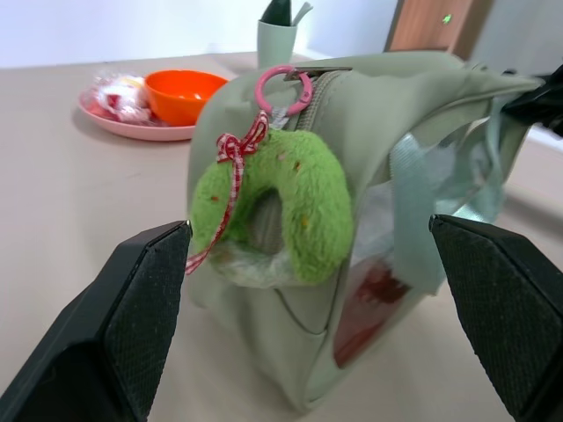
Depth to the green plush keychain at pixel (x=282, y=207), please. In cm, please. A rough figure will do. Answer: 11 centimetres
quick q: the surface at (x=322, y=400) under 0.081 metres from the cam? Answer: no
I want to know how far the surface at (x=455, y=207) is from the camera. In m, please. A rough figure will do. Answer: 0.20 metres
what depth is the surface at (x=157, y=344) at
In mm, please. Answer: 73 millimetres
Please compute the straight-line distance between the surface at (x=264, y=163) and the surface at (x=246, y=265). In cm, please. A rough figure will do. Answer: 4 centimetres
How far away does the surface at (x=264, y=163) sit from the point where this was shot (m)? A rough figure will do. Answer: 0.12 metres
